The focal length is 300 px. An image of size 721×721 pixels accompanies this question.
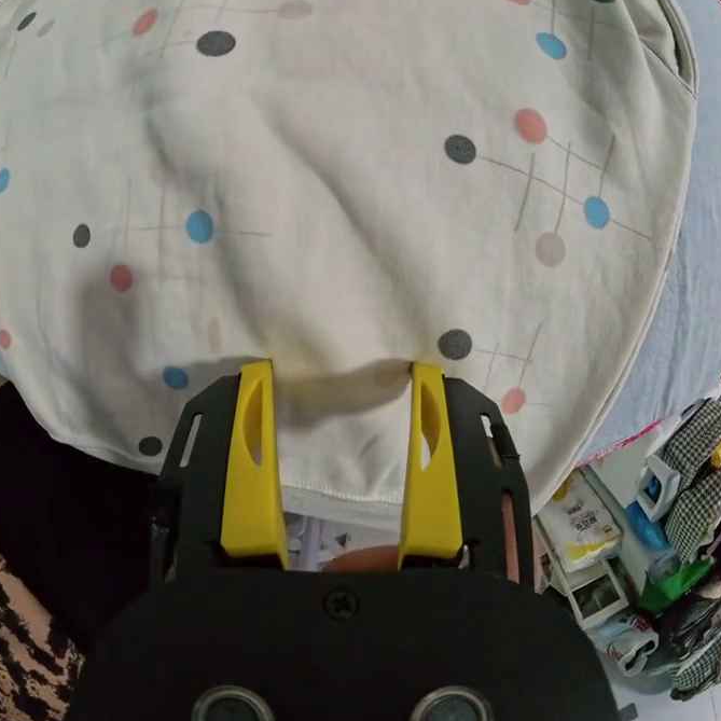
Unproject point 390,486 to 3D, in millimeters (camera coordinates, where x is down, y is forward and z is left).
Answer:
(90, 204, -22)

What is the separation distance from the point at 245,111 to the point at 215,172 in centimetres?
3.0

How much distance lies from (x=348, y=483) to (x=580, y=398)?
0.586ft

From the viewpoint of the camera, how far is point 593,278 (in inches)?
6.09

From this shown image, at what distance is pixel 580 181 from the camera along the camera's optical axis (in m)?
0.13

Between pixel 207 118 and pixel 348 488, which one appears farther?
pixel 348 488

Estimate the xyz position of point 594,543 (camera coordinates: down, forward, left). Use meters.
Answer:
(0.773, 0.937, -1.036)

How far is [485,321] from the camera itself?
159 mm

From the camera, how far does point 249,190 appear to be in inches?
4.49

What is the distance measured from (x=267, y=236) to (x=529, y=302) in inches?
5.72

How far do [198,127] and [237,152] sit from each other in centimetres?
2.3

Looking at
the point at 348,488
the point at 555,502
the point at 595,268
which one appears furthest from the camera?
the point at 555,502

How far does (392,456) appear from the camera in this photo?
189 millimetres

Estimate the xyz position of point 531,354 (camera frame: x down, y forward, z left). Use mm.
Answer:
(-5, 174, -108)

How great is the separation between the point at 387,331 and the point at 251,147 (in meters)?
0.11

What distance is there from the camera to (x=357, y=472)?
0.20 m

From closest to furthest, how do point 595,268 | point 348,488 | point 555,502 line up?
point 595,268
point 348,488
point 555,502

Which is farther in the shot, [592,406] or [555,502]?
[555,502]

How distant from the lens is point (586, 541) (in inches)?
38.39

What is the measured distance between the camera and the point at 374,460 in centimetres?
19.0

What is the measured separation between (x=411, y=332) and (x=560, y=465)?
0.17m

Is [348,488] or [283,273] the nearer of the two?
[283,273]

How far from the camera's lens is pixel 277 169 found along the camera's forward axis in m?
0.11
